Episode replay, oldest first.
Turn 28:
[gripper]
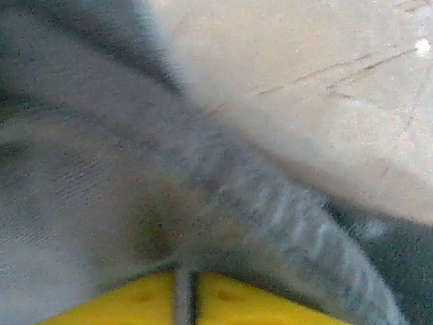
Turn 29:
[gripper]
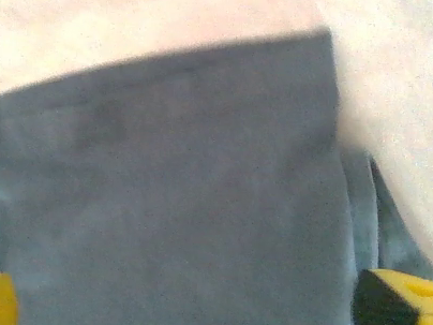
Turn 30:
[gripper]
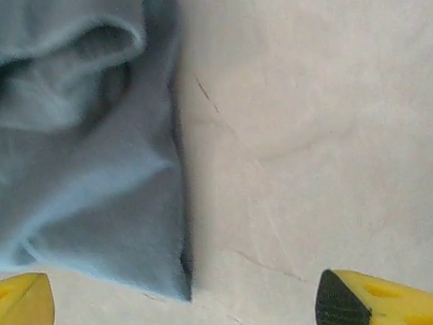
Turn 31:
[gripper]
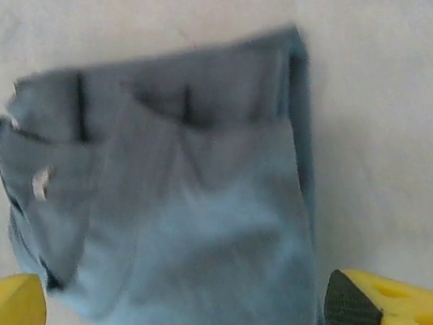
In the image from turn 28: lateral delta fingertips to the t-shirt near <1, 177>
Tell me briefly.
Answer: Looks like 0.04 metres to the left.
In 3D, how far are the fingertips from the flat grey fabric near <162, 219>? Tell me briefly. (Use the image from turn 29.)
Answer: Around 0.11 metres, I'd say.
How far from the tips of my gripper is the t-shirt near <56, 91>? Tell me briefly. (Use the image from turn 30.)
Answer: Looks like 0.12 metres.
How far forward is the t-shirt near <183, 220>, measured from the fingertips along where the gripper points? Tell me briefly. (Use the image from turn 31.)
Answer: The t-shirt near <183, 220>: 0.07 metres.
